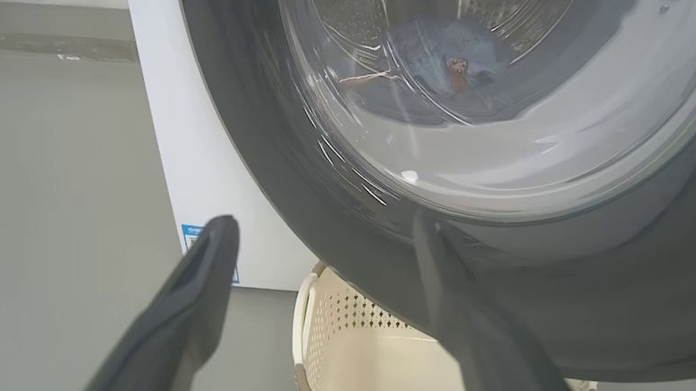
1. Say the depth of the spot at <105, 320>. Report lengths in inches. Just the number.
23.1
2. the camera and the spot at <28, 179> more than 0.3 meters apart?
Yep.
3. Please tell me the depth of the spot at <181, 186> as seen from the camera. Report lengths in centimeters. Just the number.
51.0
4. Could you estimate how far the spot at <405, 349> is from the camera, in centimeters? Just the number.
58.6
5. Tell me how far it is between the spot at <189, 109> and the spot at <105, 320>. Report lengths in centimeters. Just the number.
33.1
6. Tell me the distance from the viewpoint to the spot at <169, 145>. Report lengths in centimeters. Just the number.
47.0
